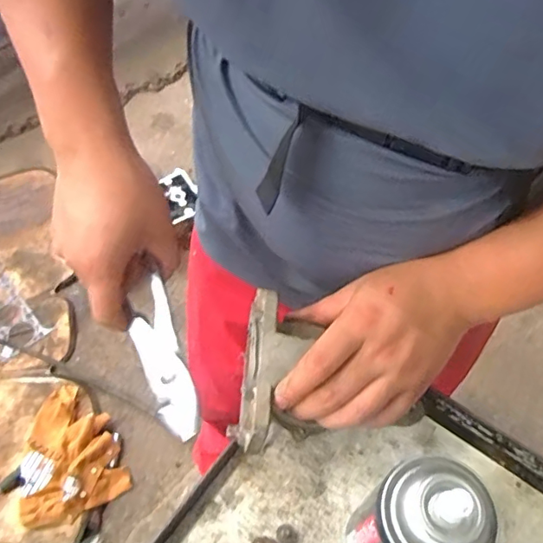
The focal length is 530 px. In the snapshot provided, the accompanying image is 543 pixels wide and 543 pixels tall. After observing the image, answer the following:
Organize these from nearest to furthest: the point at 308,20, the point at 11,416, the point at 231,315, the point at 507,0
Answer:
the point at 507,0 → the point at 308,20 → the point at 231,315 → the point at 11,416

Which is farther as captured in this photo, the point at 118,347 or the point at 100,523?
the point at 118,347

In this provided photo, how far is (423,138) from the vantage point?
0.29 metres

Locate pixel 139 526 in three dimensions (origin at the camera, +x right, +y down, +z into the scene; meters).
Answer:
(-0.298, 0.579, 1.173)

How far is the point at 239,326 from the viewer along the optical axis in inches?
23.16

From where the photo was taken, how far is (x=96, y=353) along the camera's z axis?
1.41 metres

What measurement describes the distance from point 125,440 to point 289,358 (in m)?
1.05

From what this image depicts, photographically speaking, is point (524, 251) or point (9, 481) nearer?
point (524, 251)

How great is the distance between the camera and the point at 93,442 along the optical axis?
1.25 metres

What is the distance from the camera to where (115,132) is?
374 mm

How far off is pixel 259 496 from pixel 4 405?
3.861 ft

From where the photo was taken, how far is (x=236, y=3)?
0.26 meters

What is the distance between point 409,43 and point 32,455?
1307 millimetres

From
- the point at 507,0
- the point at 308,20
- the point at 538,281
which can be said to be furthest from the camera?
the point at 538,281

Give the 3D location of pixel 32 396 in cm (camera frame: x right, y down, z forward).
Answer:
(-61.8, 32.3, 135.4)

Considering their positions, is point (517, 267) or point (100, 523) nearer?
point (517, 267)

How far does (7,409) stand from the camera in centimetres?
133.6

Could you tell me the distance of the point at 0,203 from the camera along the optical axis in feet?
5.49

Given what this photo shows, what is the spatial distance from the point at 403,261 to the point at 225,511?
0.743 feet

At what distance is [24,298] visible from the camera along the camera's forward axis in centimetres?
151.7

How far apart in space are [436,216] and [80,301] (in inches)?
52.30

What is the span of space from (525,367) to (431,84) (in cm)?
129.4

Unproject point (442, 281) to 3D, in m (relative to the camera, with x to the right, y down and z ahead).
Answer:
(0.117, 0.007, 0.366)
